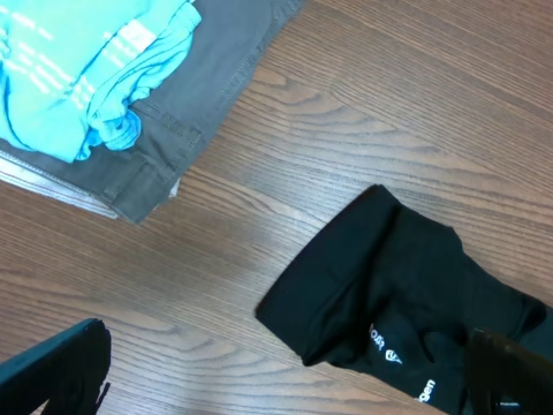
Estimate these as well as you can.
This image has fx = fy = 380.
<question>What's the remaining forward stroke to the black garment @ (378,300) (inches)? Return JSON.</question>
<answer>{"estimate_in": 9.9}</answer>
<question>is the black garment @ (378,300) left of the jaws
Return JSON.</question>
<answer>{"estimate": false}</answer>
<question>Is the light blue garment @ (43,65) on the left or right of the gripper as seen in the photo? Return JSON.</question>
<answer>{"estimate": "left"}</answer>
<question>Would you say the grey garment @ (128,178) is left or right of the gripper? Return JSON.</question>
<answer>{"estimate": "left"}</answer>
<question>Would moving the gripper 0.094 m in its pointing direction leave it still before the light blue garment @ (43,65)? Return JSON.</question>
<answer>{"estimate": true}</answer>
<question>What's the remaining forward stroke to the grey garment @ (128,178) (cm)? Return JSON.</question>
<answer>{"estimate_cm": 21.1}</answer>
